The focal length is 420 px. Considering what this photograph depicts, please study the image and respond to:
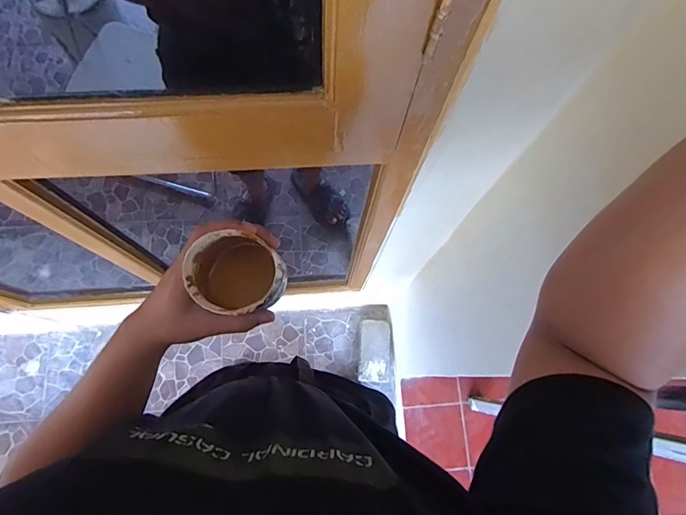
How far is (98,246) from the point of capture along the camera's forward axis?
637mm

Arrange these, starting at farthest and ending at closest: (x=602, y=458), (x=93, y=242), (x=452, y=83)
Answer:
(x=93, y=242) > (x=452, y=83) > (x=602, y=458)

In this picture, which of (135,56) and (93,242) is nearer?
(93,242)

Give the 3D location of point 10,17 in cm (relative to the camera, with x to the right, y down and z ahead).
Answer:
(-148.3, -106.9, 188.9)

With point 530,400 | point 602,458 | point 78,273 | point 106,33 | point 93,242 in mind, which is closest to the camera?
point 602,458

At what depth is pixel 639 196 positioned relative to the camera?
0.767ft

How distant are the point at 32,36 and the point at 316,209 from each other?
59.60 inches

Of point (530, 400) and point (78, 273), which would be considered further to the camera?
point (78, 273)

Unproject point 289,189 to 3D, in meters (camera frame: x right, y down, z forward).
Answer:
(-0.212, -0.270, 1.687)

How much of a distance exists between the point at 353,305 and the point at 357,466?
1.283 metres

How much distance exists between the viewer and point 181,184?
1.672 meters

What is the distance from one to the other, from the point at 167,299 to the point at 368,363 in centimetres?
117.4

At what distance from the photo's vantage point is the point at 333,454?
0.306 meters

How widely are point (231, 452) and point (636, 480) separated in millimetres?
262

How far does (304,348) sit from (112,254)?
0.950m

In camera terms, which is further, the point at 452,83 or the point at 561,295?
the point at 452,83

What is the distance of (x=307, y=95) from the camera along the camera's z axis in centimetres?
40.3

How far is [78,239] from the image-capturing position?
61.0cm

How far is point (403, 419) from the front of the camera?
142.8cm

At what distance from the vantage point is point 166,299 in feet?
1.150

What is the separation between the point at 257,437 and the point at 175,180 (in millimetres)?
1498

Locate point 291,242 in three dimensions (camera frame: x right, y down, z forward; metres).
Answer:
(-0.200, -0.057, 1.632)

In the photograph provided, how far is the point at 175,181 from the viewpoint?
1.645m
